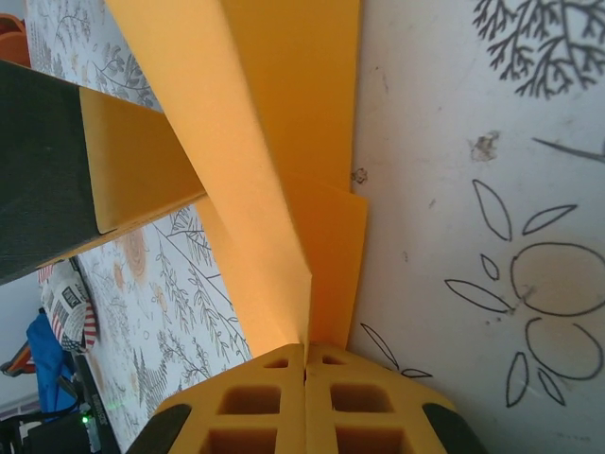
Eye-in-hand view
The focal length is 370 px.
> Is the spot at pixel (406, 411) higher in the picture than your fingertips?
no
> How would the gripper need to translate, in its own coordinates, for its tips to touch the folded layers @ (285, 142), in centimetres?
0.4 cm to the left, 5.4 cm up, 0.7 cm forward
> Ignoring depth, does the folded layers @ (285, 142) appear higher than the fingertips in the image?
yes
